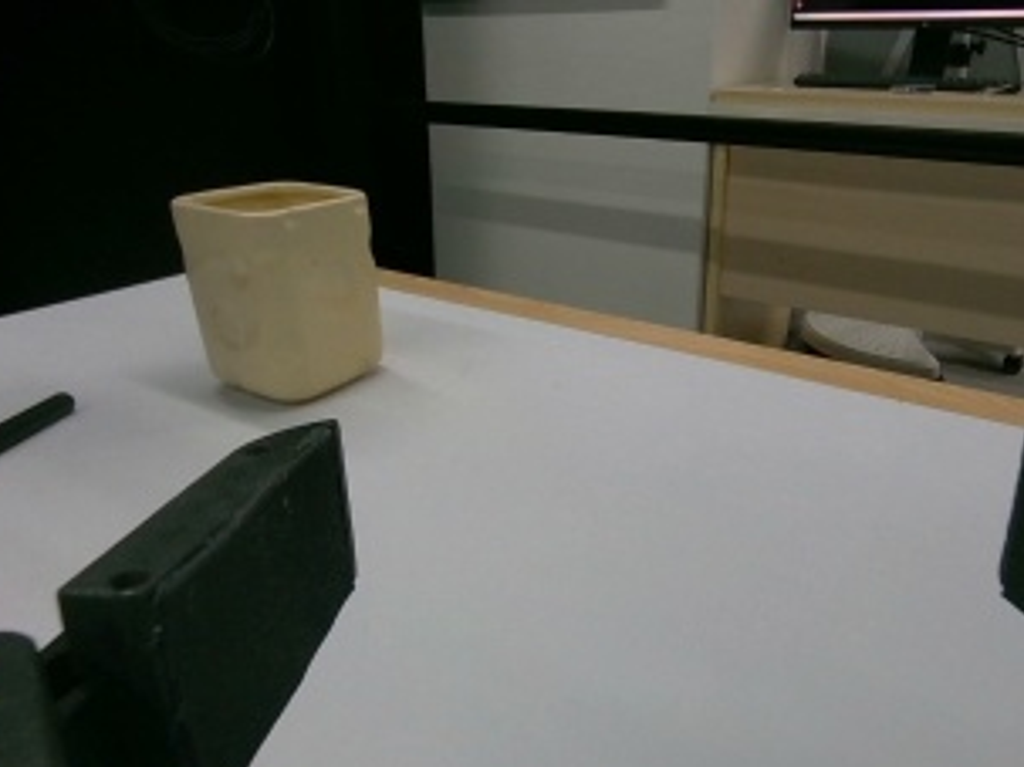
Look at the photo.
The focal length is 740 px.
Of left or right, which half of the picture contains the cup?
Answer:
left
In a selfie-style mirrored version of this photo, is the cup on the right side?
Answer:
yes
